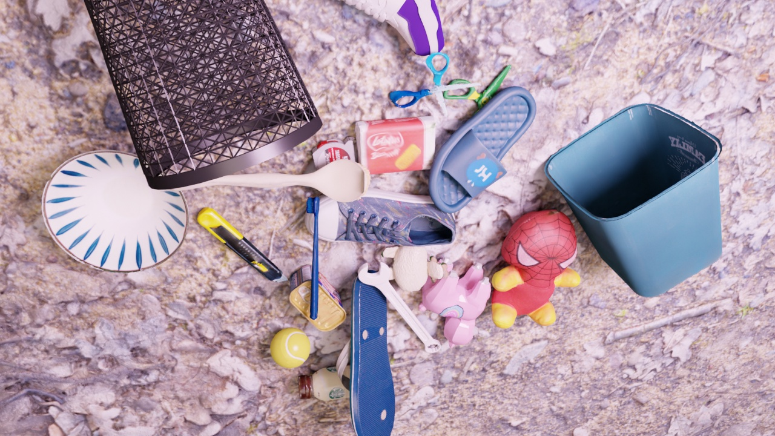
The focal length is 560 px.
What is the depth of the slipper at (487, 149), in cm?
80.7
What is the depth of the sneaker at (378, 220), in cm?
83.3
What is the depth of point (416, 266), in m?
0.867
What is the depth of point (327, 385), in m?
0.945
